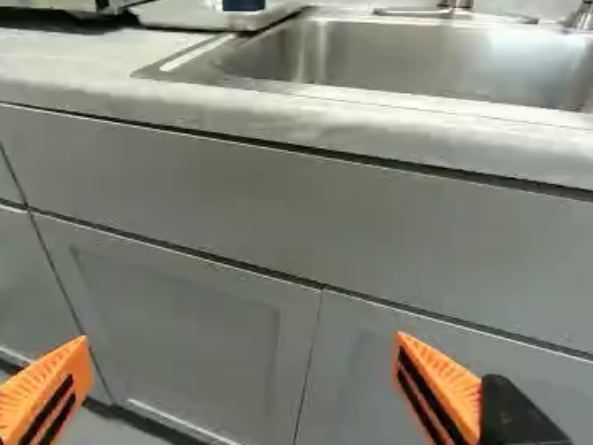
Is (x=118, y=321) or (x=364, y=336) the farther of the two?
(x=118, y=321)

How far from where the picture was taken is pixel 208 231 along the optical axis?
460mm

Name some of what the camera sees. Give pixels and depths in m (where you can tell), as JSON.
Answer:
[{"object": "tray", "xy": [178, 12]}, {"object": "cabinets", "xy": [178, 332], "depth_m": 0.593}, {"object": "sink", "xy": [434, 58], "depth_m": 0.730}]

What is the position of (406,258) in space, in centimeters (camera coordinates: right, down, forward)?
(11.0, 3.9, 40.9)

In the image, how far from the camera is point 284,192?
1.307ft

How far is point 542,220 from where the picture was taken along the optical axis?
34.6 centimetres

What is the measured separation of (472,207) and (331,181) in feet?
0.40

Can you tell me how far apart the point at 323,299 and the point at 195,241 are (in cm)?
17.4

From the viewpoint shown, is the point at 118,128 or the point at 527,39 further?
the point at 527,39

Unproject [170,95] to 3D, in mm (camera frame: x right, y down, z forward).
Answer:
(-124, -123, 376)

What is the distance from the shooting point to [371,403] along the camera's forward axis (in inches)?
21.86

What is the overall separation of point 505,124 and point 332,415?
48.0 cm

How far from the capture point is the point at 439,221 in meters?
0.37

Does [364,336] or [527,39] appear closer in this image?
[364,336]

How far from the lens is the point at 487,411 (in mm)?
126

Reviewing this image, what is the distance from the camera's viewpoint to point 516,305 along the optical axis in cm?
40.2

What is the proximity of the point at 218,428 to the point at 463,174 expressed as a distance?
2.290 feet

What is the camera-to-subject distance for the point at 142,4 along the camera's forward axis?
0.65 meters
